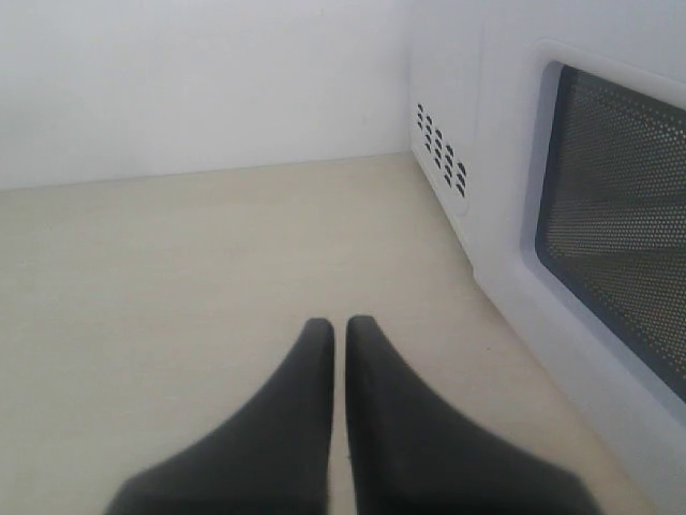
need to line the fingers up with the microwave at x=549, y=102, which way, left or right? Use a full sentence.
Aligning the TCP with the microwave requires a shift to the right.
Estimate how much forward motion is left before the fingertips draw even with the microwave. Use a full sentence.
Ignoring sideways offset, the microwave is ahead of the fingertips along the tool axis by 205 mm.
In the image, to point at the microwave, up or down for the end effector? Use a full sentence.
In the gripper's camera frame, the direction toward the microwave is up.
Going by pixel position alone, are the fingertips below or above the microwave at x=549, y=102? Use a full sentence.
The fingertips appear below the microwave at x=549, y=102 in the picture.
